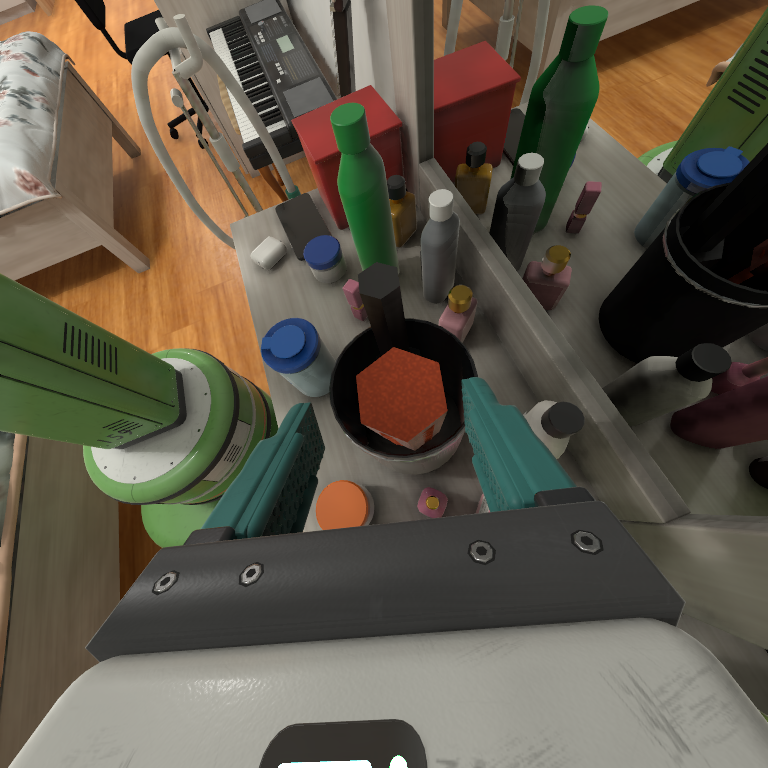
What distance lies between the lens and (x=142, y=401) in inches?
24.23

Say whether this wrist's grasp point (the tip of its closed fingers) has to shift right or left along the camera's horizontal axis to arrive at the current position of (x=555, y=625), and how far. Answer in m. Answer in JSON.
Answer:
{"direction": "right", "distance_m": 0.022}

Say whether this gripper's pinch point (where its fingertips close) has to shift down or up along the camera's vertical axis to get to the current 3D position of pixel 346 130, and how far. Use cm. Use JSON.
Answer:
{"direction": "up", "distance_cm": 25.3}

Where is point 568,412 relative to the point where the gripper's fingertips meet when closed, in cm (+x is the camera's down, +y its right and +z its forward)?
(0.7, 14.5, 9.6)

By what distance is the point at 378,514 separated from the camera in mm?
377

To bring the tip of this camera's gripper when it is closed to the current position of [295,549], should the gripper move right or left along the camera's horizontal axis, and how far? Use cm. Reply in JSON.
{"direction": "left", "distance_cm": 2.0}

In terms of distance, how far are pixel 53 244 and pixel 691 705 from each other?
2185 millimetres

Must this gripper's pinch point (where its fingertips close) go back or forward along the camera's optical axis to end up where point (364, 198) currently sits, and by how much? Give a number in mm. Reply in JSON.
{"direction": "forward", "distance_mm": 185}

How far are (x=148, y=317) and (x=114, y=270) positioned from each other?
0.462 meters

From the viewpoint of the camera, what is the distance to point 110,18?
309.0 cm

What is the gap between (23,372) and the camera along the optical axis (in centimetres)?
44.1

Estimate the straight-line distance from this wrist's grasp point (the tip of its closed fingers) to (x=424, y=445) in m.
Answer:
0.255

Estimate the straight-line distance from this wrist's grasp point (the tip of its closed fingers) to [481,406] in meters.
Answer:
0.049

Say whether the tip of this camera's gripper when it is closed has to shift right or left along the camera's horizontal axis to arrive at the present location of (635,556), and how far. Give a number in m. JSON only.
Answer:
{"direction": "right", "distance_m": 0.038}

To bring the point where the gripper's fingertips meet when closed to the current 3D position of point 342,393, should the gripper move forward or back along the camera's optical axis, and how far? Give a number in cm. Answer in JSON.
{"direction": "forward", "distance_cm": 16.0}

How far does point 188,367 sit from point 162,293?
112.1 centimetres

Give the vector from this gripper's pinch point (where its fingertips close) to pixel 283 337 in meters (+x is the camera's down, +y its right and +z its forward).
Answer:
(-0.070, -0.121, 0.211)

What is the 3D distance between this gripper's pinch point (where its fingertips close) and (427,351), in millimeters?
204

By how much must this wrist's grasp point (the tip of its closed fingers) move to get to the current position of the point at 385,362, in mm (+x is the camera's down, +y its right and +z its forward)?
(-28, -2, 22)

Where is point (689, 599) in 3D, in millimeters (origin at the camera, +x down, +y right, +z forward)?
(188, 266, 270)
